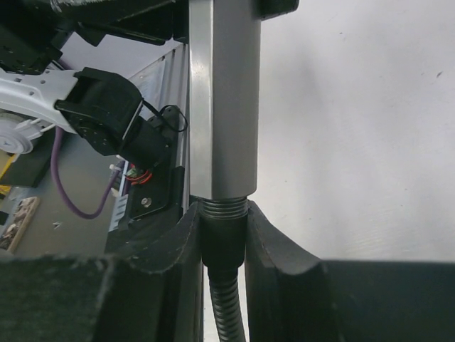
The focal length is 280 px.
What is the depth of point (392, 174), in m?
0.239
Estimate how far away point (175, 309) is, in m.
0.066
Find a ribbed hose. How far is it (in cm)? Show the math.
Pixel: (223, 281)
Edge pixels: (212, 307), (238, 304)
Size in the image = sqrt((238 - 212)**2 + (307 - 304)**2) = 26 px
Physical size ~ 1.2 cm
Depth = focal length * physical size / size in the image = 280 * 1.2 / 26 = 12.9 cm
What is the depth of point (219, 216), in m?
0.113
